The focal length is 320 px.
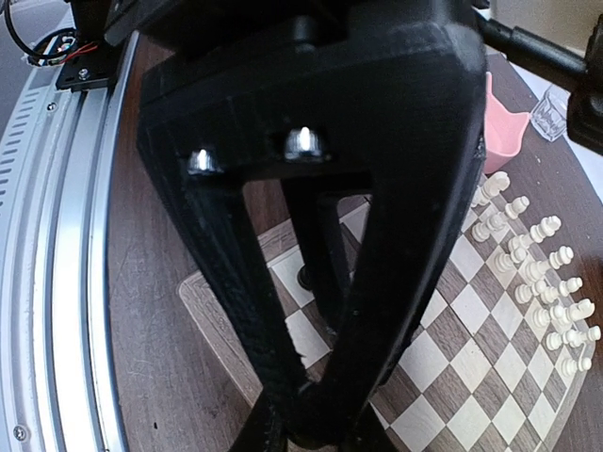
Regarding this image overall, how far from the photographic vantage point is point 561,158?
412 mm

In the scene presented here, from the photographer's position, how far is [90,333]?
16.4 centimetres

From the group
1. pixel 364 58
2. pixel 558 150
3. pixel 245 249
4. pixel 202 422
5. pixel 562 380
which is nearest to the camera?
pixel 364 58

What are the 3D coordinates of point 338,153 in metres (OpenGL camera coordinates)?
(0.004, 0.009, -0.043)

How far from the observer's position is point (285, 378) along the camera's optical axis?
0.066 meters

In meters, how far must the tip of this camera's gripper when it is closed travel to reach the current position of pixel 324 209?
0.060

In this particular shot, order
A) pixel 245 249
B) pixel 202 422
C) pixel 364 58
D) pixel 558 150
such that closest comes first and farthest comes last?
pixel 364 58 → pixel 245 249 → pixel 202 422 → pixel 558 150

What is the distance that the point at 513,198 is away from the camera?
32.0cm

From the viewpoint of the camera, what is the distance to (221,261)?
0.203 ft

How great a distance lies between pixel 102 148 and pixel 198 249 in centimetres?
22.9

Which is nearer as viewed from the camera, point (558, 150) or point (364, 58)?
point (364, 58)

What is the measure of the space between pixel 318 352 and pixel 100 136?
24.3 centimetres

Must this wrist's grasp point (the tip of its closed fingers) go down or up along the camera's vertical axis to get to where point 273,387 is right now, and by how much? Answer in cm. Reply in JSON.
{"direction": "up", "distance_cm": 1.6}

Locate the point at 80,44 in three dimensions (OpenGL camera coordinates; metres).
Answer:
(-0.251, 0.199, -0.256)

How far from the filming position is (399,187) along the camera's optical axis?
0.132 feet

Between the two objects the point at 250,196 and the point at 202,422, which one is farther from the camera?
the point at 250,196

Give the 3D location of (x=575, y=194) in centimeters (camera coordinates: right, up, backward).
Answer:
(42.4, 4.5, -37.9)

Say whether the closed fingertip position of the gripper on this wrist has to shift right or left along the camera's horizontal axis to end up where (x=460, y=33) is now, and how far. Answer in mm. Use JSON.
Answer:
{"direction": "right", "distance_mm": 17}

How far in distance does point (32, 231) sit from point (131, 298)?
0.329ft

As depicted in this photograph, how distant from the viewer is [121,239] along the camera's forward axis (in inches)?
7.77

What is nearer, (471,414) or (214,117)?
(214,117)

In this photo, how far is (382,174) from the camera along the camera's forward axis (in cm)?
4.1

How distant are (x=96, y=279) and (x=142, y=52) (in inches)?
10.05

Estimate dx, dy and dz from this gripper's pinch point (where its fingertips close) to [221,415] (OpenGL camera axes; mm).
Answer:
(-52, -61, -72)

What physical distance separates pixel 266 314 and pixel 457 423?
188mm

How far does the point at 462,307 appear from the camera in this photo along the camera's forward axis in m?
0.207

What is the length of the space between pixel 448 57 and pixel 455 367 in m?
0.212
